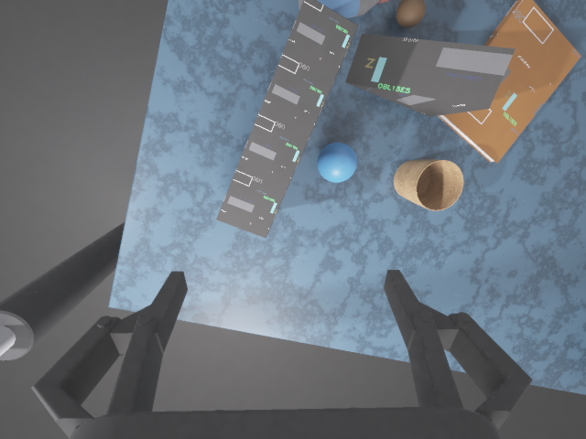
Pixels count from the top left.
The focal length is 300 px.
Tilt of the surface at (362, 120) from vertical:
90°
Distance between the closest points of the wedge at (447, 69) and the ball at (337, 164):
0.089 m
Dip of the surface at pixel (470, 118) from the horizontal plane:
0°
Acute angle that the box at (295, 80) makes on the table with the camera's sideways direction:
66°
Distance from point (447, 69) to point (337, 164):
0.185 m
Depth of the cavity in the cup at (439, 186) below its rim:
0.078 m
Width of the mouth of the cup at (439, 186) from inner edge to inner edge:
0.072 m
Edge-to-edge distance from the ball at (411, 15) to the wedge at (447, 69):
0.024 m
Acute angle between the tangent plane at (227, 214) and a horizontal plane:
0°
